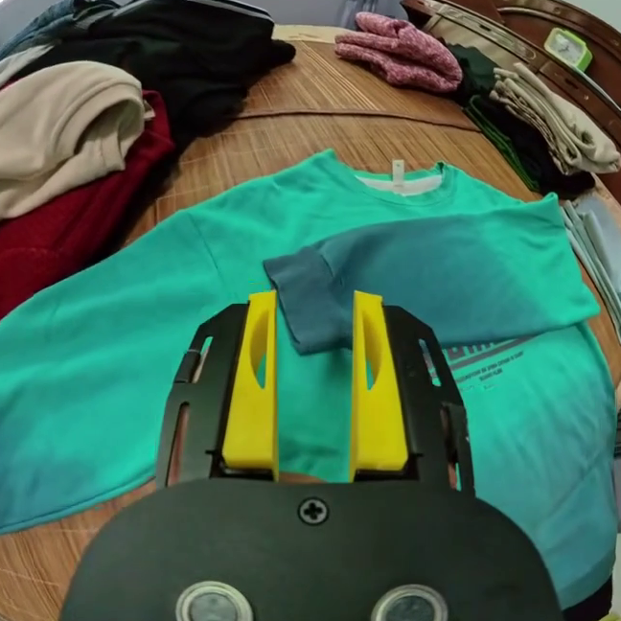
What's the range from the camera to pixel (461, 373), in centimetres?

26.9 cm.

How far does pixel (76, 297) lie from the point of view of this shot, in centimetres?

21.4 cm.

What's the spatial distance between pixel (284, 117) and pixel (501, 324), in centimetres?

48.7 cm.

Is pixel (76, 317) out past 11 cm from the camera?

Yep.

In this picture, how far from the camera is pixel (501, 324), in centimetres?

28.8 cm.

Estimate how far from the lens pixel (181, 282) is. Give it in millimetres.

259 mm.

